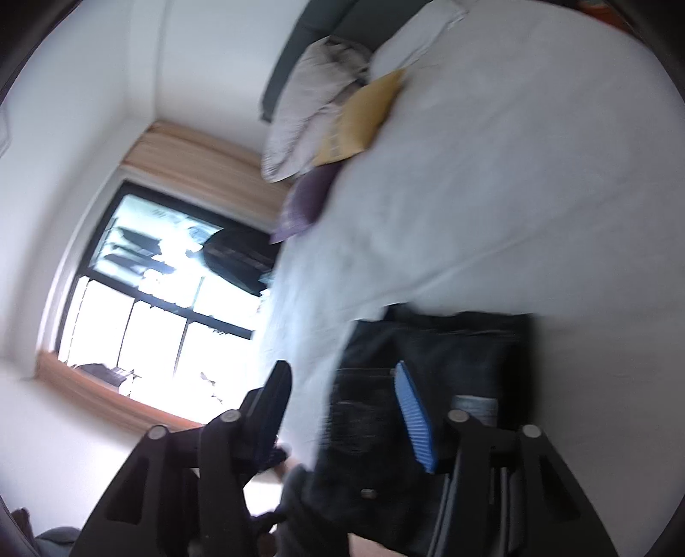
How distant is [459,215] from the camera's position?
0.302 meters

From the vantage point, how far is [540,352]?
6.18 inches

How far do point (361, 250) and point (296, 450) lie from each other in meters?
0.435

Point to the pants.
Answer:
[441, 369]

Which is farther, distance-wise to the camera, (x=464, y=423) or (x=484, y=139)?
(x=484, y=139)

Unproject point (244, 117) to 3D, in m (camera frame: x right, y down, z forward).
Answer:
(-0.882, -1.632, 1.830)

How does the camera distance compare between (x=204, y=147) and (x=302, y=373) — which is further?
(x=204, y=147)

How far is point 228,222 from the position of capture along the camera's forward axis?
86.99 inches

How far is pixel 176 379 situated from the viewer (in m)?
2.610

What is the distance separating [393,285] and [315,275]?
36.8cm

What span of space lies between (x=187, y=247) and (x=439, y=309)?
2.882m

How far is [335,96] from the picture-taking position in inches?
41.53

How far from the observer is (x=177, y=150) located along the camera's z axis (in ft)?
6.049

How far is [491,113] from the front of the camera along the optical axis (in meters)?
0.279

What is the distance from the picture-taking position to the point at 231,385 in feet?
9.341

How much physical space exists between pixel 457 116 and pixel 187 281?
9.184ft

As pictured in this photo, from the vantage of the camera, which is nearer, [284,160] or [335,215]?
[335,215]

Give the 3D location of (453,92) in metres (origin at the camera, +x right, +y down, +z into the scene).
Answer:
(0.241, -0.445, 0.395)
